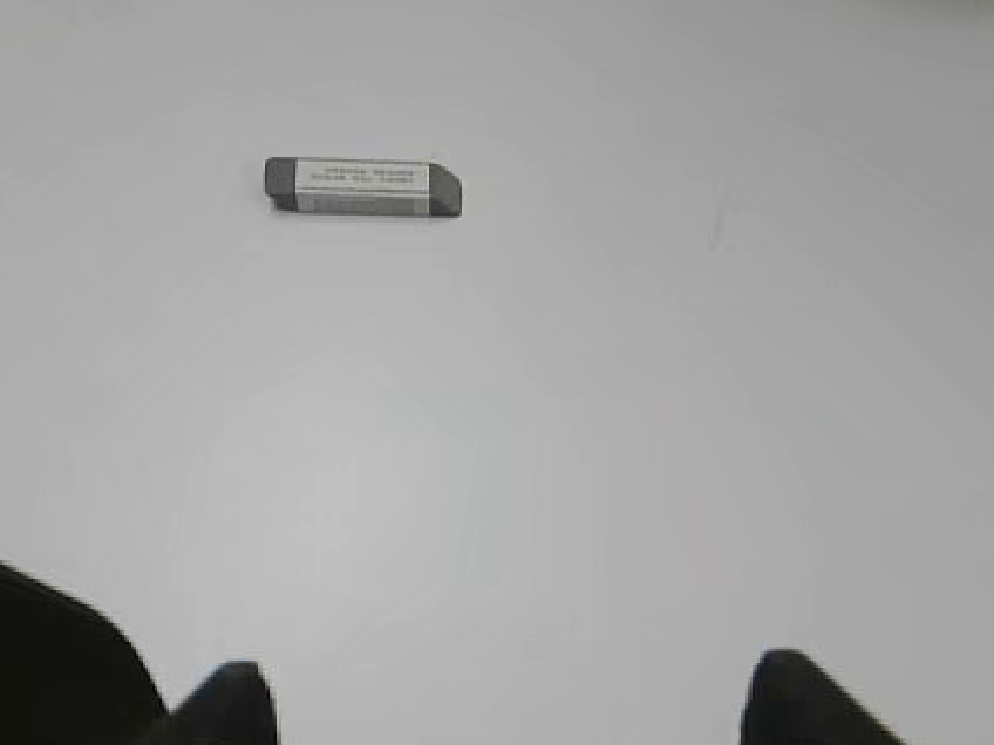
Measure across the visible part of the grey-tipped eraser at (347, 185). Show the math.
Real size ≈ 6.3 cm
Edges: (265, 183), (459, 190)
Size in the image = sqrt((459 - 265)^2 + (190 - 183)^2) = 194 px
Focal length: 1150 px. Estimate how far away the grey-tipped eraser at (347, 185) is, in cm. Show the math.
Distance = focal length * real size / size in the image = 1150 * 6.3 / 194 = 37.3 cm
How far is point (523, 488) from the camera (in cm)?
34.9
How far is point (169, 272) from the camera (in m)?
0.369
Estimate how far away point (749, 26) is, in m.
0.430
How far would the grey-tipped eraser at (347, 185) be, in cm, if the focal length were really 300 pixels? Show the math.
Distance = focal length * real size / size in the image = 300 * 6.3 / 194 = 9.7 cm
